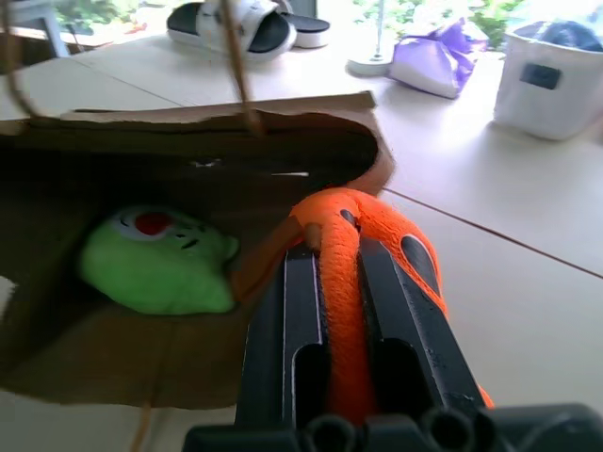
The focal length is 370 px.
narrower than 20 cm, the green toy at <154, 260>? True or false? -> True.
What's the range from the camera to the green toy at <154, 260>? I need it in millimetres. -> 208
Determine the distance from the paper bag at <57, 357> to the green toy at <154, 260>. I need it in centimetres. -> 6.8
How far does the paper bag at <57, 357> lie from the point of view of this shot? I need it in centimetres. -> 19.0
